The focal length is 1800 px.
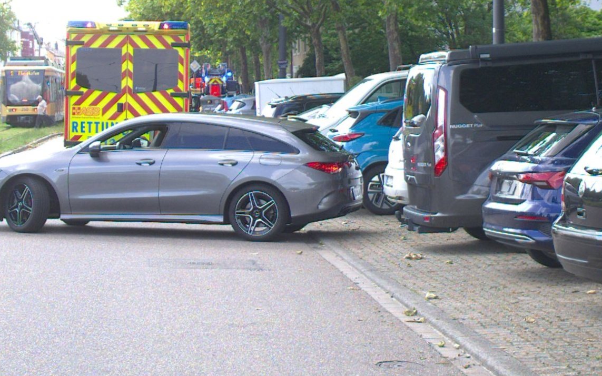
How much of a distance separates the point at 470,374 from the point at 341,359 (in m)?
0.95

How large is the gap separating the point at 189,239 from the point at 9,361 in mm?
9781

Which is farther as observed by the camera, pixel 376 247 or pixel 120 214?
pixel 120 214

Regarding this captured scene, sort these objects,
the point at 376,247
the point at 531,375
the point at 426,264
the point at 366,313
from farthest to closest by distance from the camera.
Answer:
the point at 376,247 > the point at 426,264 > the point at 366,313 > the point at 531,375

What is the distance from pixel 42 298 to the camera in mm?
14029

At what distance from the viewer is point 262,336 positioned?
473 inches

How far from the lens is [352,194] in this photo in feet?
66.8

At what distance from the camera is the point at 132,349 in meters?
11.3

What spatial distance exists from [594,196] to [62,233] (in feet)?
32.3

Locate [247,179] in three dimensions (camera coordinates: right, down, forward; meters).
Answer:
(-0.61, -0.10, 20.42)

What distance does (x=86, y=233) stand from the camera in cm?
2106

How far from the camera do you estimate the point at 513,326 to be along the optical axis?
12.3 metres

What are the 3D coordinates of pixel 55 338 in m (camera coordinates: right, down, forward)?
(-1.60, 0.98, 11.77)

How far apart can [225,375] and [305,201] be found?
996 centimetres

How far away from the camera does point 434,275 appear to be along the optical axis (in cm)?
1636

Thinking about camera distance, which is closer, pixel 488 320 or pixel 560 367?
pixel 560 367

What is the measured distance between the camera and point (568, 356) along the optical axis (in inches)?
428

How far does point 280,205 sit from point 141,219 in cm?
166

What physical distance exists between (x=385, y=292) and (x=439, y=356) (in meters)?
3.73

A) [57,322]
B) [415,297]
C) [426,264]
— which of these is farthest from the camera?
[426,264]

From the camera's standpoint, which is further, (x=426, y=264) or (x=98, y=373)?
(x=426, y=264)

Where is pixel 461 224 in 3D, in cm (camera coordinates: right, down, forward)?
(158, 36, 1786)

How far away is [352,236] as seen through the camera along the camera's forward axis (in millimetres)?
20768
